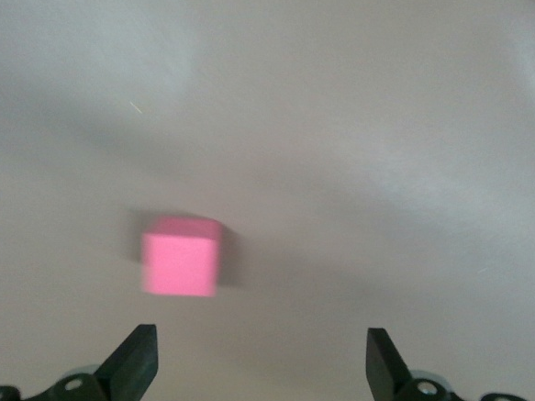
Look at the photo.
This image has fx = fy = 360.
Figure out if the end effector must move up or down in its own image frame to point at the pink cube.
Up
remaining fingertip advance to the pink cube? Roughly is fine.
17 cm
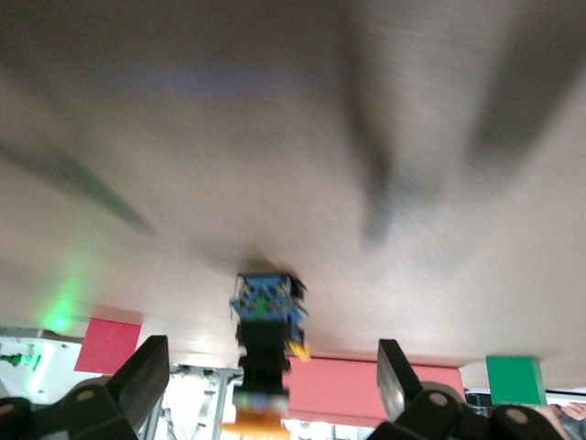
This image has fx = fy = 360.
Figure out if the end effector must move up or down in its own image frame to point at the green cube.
Down
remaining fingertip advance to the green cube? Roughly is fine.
23 cm
